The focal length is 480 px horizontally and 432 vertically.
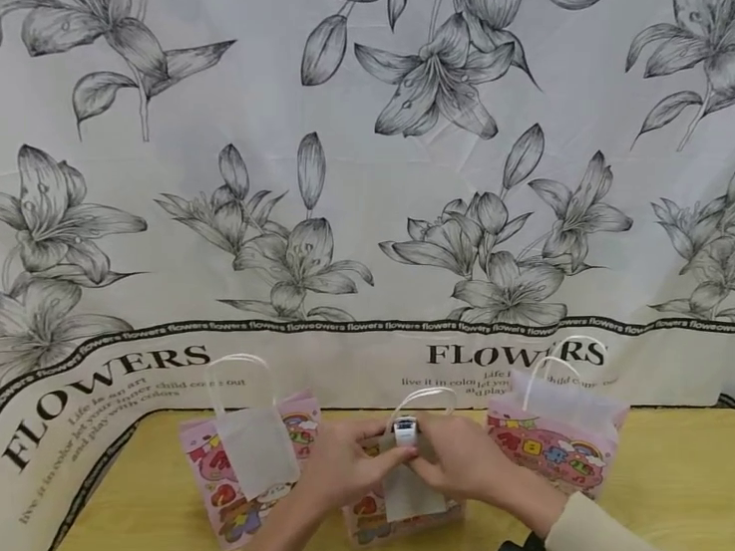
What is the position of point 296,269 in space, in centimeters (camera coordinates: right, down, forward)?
(-8.9, -0.8, 65.5)

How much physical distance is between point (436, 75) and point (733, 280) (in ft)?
1.663

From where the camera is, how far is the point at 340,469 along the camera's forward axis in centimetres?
47.4

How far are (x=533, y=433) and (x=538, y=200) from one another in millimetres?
307

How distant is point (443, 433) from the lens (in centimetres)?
48.6

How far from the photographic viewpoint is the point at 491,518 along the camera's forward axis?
59.1 cm

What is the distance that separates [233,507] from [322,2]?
61.0 centimetres

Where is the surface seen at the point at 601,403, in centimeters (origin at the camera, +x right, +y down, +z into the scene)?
(27.2, 16.7, 52.3)

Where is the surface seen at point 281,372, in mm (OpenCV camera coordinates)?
(-129, 170, 786)

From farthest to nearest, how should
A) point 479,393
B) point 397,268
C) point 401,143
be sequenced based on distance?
point 479,393, point 397,268, point 401,143

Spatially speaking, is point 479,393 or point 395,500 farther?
point 479,393

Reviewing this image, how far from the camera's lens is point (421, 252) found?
2.073 ft

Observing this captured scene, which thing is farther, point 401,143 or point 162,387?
point 162,387

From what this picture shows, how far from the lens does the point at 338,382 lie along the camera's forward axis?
0.792 m

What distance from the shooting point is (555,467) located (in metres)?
0.526

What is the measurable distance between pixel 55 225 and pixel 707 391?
3.142 feet

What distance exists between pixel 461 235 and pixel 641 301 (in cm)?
28.2

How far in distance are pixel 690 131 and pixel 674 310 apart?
0.914ft

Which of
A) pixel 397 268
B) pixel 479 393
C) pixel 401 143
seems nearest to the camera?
pixel 401 143

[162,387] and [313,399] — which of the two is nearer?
[313,399]

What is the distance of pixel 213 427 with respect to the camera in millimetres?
564

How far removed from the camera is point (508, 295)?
0.648 m

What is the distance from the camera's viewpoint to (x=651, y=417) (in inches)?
28.89
